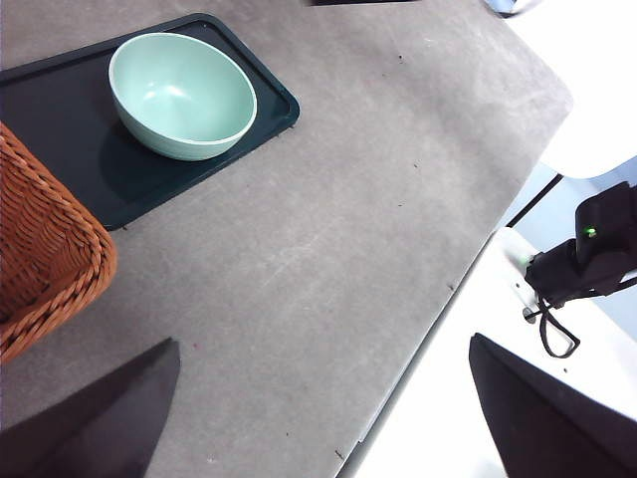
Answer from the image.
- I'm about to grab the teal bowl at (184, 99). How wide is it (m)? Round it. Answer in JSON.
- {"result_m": 0.12}
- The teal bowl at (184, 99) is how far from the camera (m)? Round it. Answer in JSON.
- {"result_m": 0.44}
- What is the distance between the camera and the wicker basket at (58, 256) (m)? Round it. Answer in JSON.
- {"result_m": 0.30}
